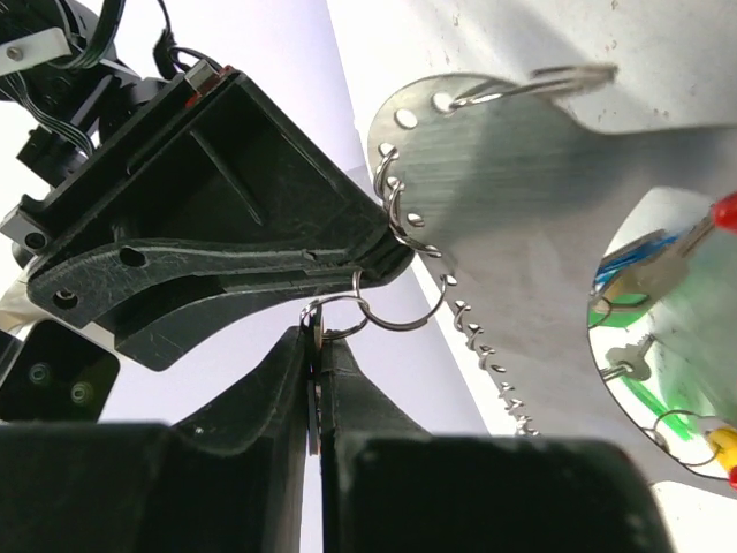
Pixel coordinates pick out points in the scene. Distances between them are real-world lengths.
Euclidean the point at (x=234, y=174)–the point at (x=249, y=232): 0.9 in
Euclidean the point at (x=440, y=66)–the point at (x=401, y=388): 20.1 in
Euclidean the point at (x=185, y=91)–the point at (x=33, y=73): 3.9 in
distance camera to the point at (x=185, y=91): 6.3 in
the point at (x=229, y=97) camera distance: 6.0 in
